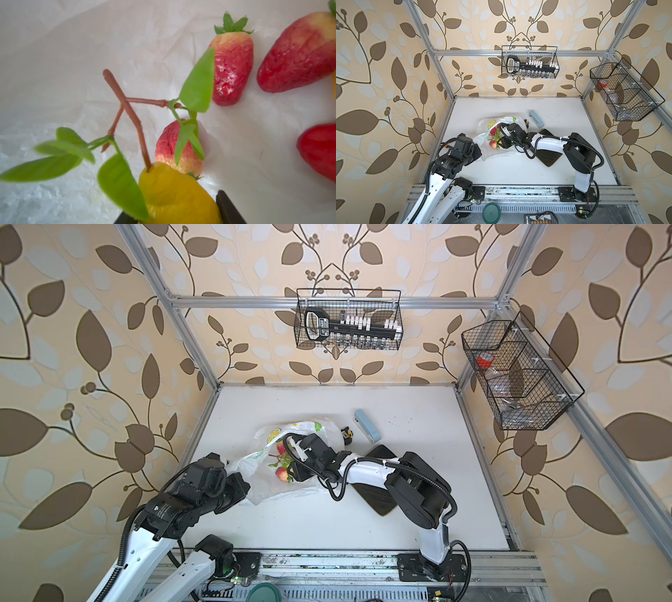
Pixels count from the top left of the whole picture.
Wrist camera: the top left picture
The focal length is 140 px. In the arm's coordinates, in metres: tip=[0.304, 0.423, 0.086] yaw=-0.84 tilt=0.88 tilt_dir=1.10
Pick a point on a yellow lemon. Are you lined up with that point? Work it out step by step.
Yellow lemon: at (177, 192)
Spot straight below the gripper: (178, 199)
Gap right in the image ≈ 0.009 m
Gap up in the image ≈ 0.007 m
Image right, in the arm's axes = (cos(yaw), sin(yaw)) = (cos(-0.84), sin(-0.84)) = (0.667, -0.745)
Image up, in the arm's axes = (-sin(yaw), cos(yaw)) = (0.745, 0.667)
Move = gap right * image right + gap up * image up = 0.009 * (0.667, -0.745) + 0.007 * (0.745, 0.667) = (0.011, -0.002) m
New position = tip + move = (0.304, 0.423) + (0.011, -0.002) = (0.315, 0.421) m
Length of the move = sqrt(0.011^2 + (-0.002)^2) = 0.011 m
Lined up (within 0.02 m)? 0.011 < 0.02, so yes
